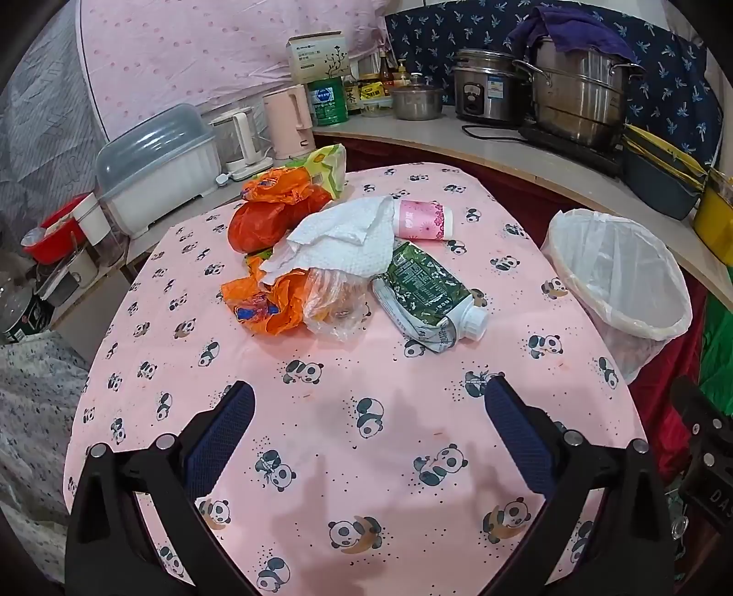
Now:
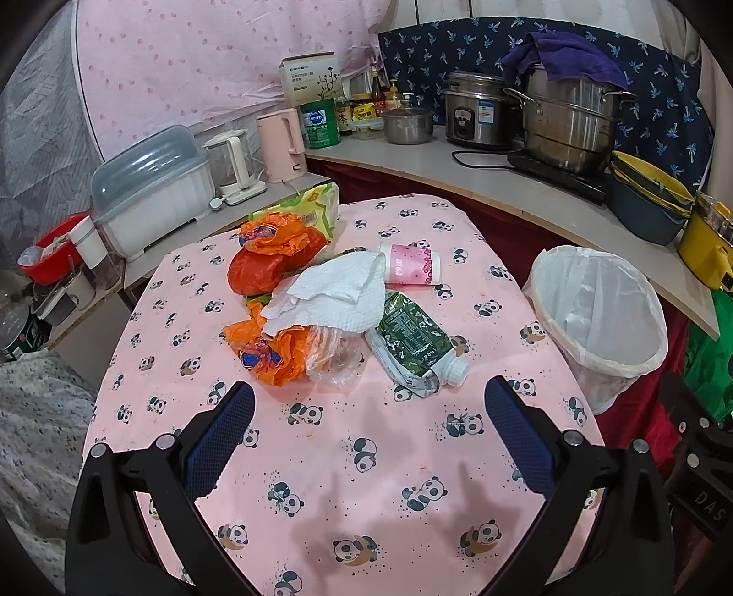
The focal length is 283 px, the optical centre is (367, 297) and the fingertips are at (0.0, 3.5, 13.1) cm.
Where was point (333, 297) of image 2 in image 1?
[337, 238]
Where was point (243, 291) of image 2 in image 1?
[242, 247]
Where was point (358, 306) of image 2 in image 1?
[364, 249]
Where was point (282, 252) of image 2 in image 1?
[284, 200]
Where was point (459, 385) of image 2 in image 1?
[478, 339]
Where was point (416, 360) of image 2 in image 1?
[429, 310]
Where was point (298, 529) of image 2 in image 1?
[288, 507]
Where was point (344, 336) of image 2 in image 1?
[347, 280]
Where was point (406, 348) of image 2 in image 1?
[417, 299]
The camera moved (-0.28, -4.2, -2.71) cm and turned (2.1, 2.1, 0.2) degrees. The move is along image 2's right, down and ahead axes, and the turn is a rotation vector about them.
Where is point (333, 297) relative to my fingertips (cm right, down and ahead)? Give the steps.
Match in image 1: (337, 238)
Lens distortion: small
With the camera's turn undone = (337, 238) rotated by (-2.1, -2.1, -0.2) degrees = (327, 249)
Shift in y = 249 − 297 = -48 px
Pixels from centre = 249 − 297 = -48 px
Depth = (focal length × move down − pixels from centre × move ahead) ÷ shift = (283 × (-4.2) − (-48) × (-2.71)) ÷ (-48) = (-1188.6 − 130.08) ÷ (-48) = -1318.68 ÷ (-48) = 27.5 cm
Right of the camera = (x − centre x) × depth ÷ focal length = (333 − 367) × 27.5 ÷ 283 = -3.3 cm
Down from the camera = (y − centre y) × depth ÷ focal length = (297 − 297) × 27.5 ÷ 283 = 0.0 cm
From the fingertips = (right, down, depth) − fingertips = (-3.3, 0.0, 27.5) − (0.0, 3.5, 13.1) = (-3.3, -3.5, 14.4) cm
Would the fingertips close on that exact spot? no
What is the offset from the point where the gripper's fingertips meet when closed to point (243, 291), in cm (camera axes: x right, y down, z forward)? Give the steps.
Match in image 1: (242, 247)
Lens distortion: too large to triangulate
Estimated depth ≈ 33.2 cm
Right of the camera ≈ -15.6 cm
Down from the camera ≈ -0.7 cm
From the fingertips = (right, down, depth) − fingertips = (-15.6, -0.7, 33.2) − (0.0, 3.5, 13.1) = (-15.6, -4.2, 20.1) cm
Would the fingertips close on that exact spot? no
